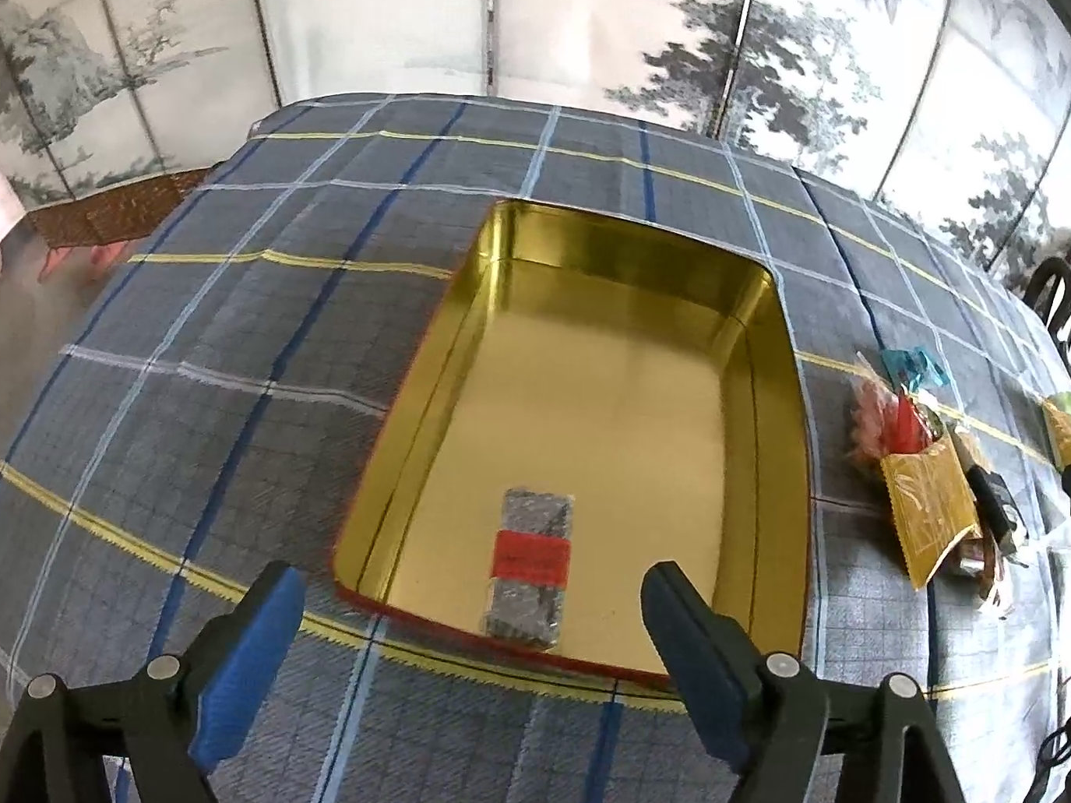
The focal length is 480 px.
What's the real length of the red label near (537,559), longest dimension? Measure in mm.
27 mm
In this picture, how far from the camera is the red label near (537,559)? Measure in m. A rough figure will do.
0.17 m
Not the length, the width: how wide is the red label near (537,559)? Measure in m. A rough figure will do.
0.02 m
